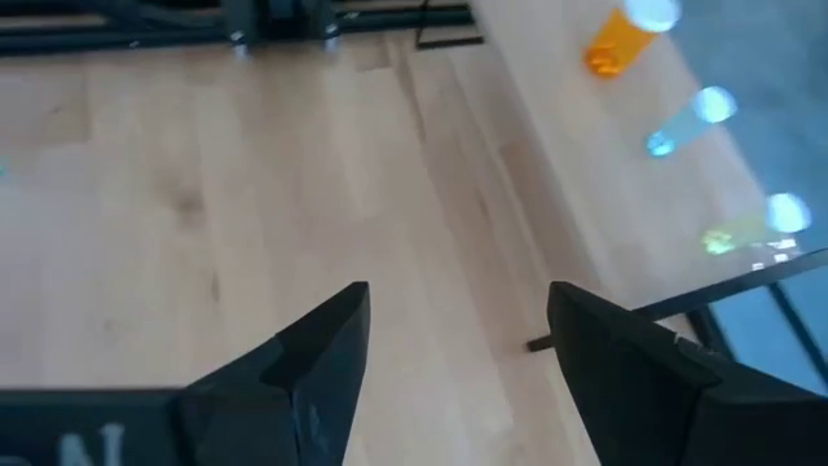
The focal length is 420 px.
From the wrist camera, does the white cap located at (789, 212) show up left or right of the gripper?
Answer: right
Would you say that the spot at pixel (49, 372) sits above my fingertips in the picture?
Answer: no
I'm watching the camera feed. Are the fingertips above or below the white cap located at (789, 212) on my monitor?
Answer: below
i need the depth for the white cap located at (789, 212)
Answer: ~28.4 cm
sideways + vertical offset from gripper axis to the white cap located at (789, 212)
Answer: 24.8 cm to the right / 3.3 cm down
